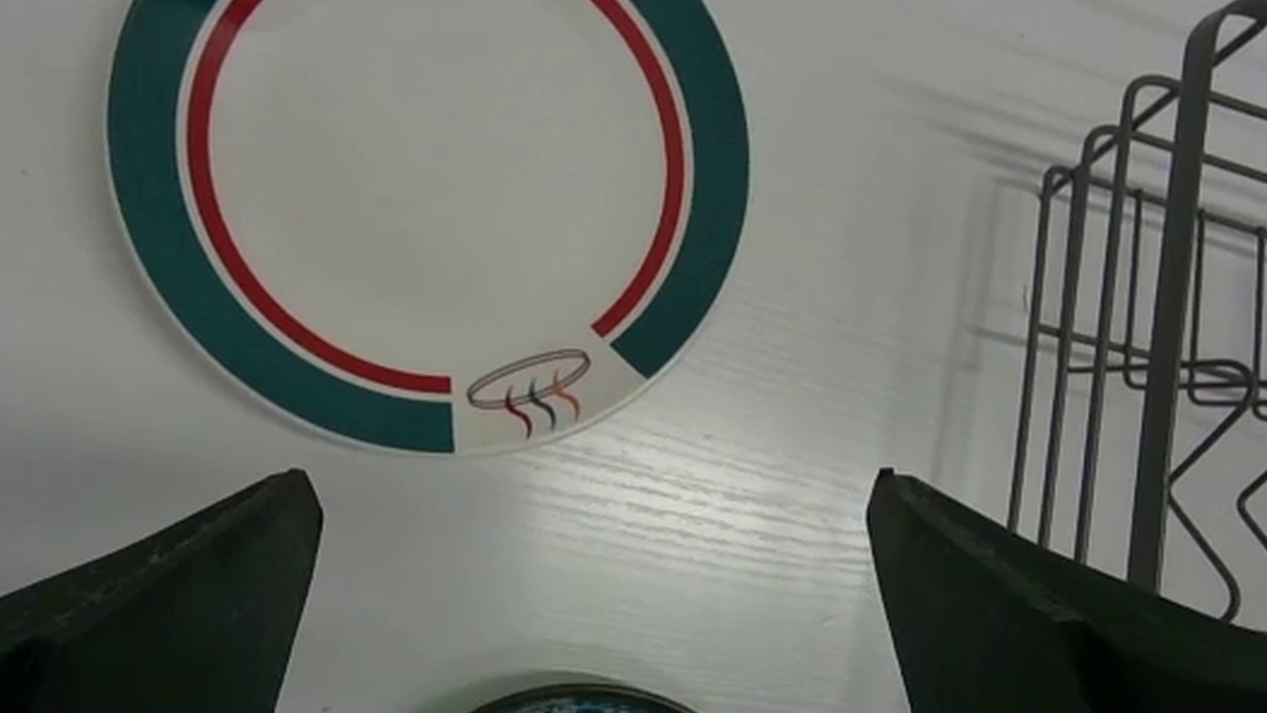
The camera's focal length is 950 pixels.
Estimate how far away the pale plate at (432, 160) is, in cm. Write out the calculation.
Actual span ≈ 20.2 cm
Edge pixels: (109, 144), (745, 144)
Span in the image = 745 − 109 = 636 px
Depth = focal length × actual span / span in the image = 950 × 20.2 / 636 = 30.2 cm
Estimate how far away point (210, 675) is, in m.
0.111
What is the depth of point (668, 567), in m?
0.318
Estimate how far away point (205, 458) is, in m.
0.285
